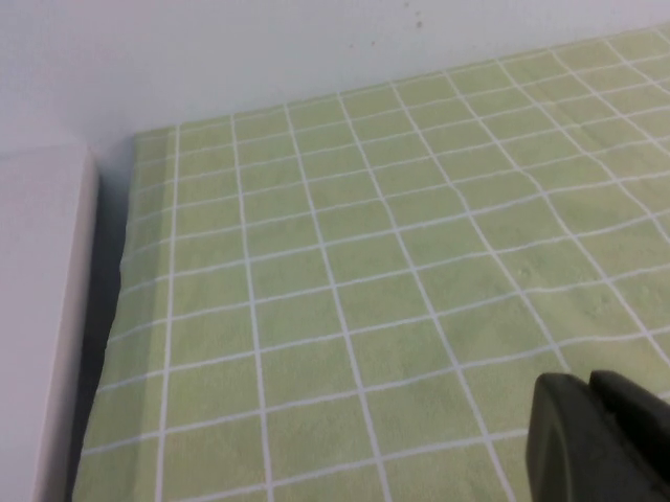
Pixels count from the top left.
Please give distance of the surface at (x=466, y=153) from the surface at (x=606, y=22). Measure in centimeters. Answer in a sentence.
The 3D distance between the surface at (x=466, y=153) and the surface at (x=606, y=22) comes to 24.2 cm.

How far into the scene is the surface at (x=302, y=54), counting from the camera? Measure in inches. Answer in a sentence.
The camera sees the surface at (x=302, y=54) at a depth of 22.4 in.

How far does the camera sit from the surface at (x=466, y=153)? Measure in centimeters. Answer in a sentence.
The depth of the surface at (x=466, y=153) is 48.3 cm.

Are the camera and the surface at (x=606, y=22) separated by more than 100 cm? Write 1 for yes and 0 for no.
0

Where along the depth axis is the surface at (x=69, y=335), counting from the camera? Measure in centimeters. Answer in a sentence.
In this image, the depth of the surface at (x=69, y=335) is roughly 40.3 cm.

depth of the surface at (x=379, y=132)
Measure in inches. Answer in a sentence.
Seen from the camera, the surface at (x=379, y=132) lies at a depth of 20.8 in.

